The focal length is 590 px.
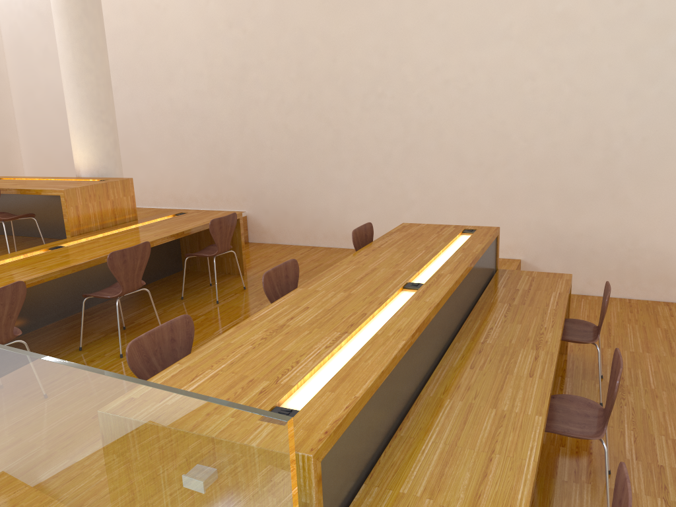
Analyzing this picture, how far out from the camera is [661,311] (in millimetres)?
5091

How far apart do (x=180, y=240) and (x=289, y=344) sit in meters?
3.77

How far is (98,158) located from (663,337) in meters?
5.11

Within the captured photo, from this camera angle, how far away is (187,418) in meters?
1.60

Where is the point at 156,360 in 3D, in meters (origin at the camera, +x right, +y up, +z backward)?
(-0.71, -0.42, -2.31)

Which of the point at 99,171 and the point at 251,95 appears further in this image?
the point at 251,95

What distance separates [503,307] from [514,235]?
92.9 inches

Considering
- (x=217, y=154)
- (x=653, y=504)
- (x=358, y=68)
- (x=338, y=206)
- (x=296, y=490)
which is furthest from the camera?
(x=217, y=154)

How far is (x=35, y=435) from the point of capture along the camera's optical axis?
6.53 feet

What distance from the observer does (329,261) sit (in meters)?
6.01

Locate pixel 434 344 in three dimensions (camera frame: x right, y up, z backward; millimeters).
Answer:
(458, -436, -2790)

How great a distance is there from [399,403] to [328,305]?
25.0 inches

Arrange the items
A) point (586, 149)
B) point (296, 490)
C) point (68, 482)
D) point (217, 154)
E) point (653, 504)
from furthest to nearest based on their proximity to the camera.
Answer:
point (217, 154), point (586, 149), point (653, 504), point (68, 482), point (296, 490)

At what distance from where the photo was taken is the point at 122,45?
7121mm

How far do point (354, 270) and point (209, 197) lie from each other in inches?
165

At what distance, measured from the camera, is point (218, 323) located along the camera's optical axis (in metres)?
4.35

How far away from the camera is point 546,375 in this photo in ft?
8.75

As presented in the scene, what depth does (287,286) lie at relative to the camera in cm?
325

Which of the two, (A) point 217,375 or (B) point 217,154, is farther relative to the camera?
(B) point 217,154

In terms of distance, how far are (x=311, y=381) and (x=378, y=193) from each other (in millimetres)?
4346

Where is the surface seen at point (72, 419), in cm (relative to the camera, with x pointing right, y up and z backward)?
(-85, -53, -187)

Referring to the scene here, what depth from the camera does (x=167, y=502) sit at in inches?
68.2

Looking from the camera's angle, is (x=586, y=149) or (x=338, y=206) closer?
(x=586, y=149)
